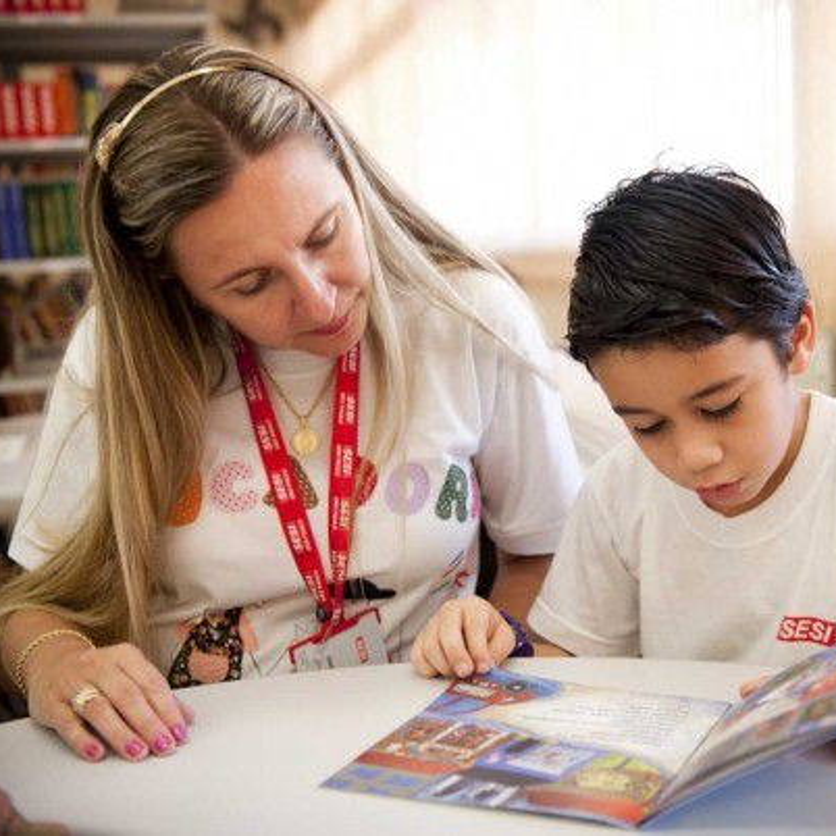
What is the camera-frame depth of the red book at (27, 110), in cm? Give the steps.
Edges: (25, 81), (31, 137)
Actual span across the line of sight ≈ 20.5 cm
Apparent span = √((31 - 25)² + (137 - 81)²) = 56 px
Focal length ≈ 1120 px
Distance from the camera = focal length · actual span / apparent span = 1120 · 20.5 / 56 = 410.0 cm
